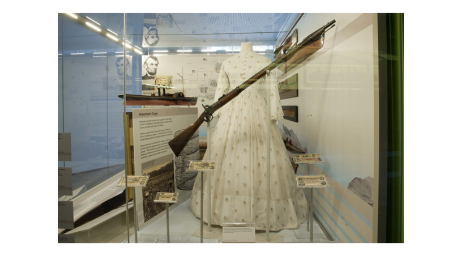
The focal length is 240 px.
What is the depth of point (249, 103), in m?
1.88
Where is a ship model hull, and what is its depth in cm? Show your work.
Position in the image: (158, 100)
Opposite edges: (118, 96), (196, 101)
Size in the image = √((196 - 118)² + (101 - 96)²) = 78 px
Actual size ≈ 59.2 cm
Distance from the camera = focal length · actual size / size in the image = 240 · 59.2 / 78 = 182.2 cm
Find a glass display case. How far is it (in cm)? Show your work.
Position in the image: (219, 126)
Opposite edges: (58, 126), (378, 126)
Size in the image = 378 - 58 = 320 px
Actual size ≈ 240.1 cm
Distance from the camera = focal length · actual size / size in the image = 240 · 240.1 / 320 = 180.1 cm
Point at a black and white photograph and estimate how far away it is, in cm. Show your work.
Position in the image: (156, 186)
Opposite edges: (145, 221), (166, 162)
Size in the image = √((166 - 145)² + (221 - 162)²) = 63 px
Actual size ≈ 50.1 cm
Distance from the camera = focal length · actual size / size in the image = 240 · 50.1 / 63 = 190.9 cm
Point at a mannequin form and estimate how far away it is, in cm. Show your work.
Position in the image: (249, 153)
Opposite edges: (241, 44), (256, 228)
Size in the image = √((256 - 241)² + (228 - 44)²) = 185 px
Actual size ≈ 139.4 cm
Distance from the camera = focal length · actual size / size in the image = 240 · 139.4 / 185 = 180.8 cm
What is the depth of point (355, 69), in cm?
155.5
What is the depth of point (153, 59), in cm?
185.2
